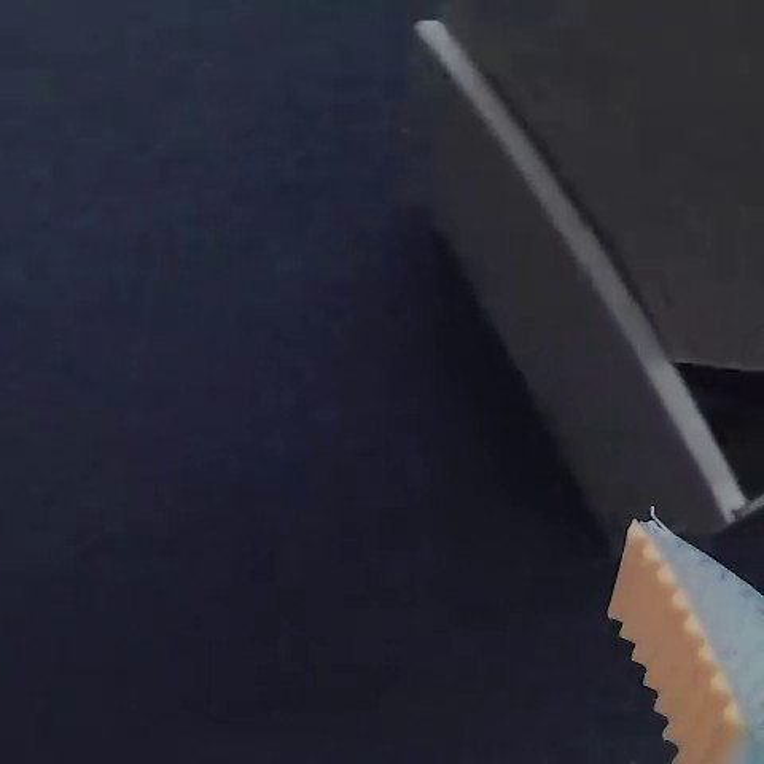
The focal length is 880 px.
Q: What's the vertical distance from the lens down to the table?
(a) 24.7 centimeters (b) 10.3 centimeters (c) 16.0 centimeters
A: a
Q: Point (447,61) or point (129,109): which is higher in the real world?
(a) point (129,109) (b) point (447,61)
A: b
